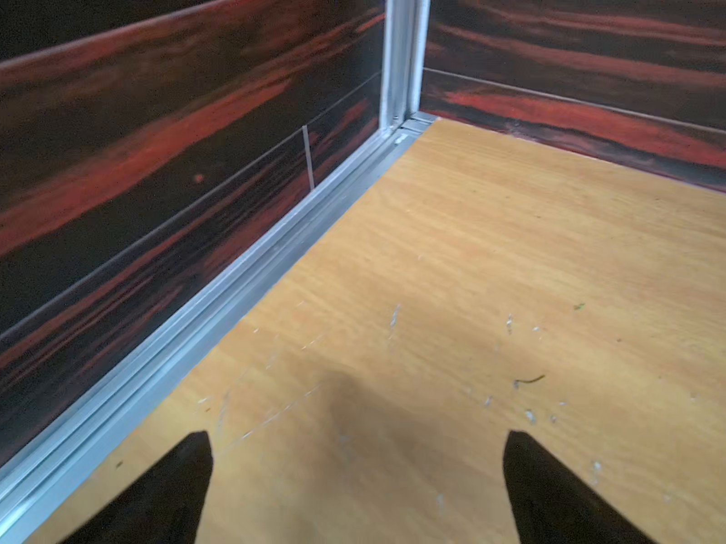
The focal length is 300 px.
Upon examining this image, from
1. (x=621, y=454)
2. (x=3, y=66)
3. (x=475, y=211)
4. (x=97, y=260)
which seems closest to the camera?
(x=3, y=66)

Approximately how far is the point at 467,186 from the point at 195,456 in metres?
0.322

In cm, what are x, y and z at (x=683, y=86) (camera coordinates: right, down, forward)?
(31.0, -16.9, 30.8)

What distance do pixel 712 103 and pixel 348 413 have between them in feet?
1.417

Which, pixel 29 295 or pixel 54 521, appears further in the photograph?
pixel 29 295

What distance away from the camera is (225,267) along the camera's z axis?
0.318m

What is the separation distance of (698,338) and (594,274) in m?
0.072

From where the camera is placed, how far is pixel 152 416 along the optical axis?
7.46 inches

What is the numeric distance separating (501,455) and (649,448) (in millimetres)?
85

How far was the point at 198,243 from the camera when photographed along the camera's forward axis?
0.904 feet

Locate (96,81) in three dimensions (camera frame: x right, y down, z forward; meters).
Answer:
(-0.155, -0.104, 0.173)

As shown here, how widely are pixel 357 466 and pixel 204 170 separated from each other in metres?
0.240

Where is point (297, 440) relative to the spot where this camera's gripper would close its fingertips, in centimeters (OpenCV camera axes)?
(-3.6, 4.4, 8.7)

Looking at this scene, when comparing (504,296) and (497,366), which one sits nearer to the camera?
(497,366)

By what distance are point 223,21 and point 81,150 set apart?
130 millimetres

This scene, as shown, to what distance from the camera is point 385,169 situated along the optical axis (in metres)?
0.356

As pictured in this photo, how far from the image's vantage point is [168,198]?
23.5 centimetres

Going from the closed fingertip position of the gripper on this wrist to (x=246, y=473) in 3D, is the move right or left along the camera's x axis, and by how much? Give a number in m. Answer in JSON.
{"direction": "left", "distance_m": 0.063}

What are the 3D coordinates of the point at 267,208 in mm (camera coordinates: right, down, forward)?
(-106, -66, 337)

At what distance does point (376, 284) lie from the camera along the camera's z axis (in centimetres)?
25.2

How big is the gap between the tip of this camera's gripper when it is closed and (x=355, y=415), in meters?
0.101

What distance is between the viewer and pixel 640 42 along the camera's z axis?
305 millimetres

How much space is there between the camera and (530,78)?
1.220ft

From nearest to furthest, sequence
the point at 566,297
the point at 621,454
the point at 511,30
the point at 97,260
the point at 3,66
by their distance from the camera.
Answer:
the point at 3,66
the point at 621,454
the point at 97,260
the point at 566,297
the point at 511,30

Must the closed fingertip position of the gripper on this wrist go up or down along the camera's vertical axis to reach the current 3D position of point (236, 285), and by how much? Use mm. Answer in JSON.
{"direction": "up", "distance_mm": 39}

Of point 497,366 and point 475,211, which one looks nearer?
point 497,366

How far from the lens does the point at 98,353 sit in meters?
0.234
